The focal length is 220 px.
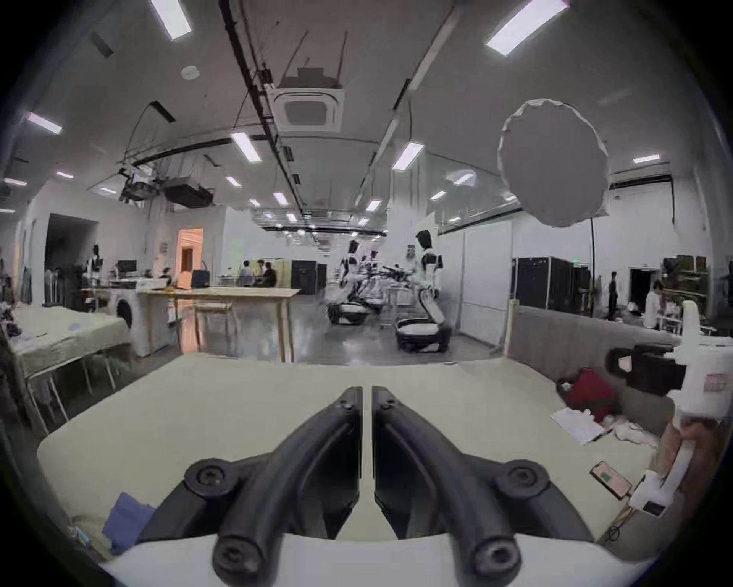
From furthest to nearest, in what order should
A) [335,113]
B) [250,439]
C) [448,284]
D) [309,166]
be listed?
[309,166], [448,284], [335,113], [250,439]

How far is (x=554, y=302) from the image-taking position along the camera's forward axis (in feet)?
10.17

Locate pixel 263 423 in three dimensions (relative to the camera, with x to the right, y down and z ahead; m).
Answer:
(-0.331, 0.414, 0.568)

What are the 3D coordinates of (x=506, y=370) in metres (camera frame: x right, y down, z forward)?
(0.773, 0.423, 0.993)

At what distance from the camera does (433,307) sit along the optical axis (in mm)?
2698

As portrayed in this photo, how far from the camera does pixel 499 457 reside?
1.375 ft

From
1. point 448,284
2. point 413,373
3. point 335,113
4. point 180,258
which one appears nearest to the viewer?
point 413,373

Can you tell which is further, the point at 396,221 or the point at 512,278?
the point at 396,221

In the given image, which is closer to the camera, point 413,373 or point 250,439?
point 250,439

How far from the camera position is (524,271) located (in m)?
3.69

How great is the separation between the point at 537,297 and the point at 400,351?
2.97 metres

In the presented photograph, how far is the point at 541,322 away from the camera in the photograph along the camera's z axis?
93.1 cm

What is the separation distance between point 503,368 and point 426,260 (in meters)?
1.73

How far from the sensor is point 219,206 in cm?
565.0

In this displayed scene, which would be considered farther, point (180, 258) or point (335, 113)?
point (180, 258)

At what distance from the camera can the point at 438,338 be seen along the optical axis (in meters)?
2.55

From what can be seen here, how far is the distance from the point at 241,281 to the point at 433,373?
20.391 ft

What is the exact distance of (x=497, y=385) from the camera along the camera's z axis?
84.5 cm

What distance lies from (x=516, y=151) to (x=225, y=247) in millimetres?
7479

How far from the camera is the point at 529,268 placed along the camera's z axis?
3553mm

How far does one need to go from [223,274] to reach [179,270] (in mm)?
1838

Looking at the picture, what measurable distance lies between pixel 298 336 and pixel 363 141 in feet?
19.08

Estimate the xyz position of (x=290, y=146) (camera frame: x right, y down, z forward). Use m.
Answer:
(-2.459, -4.791, 5.702)
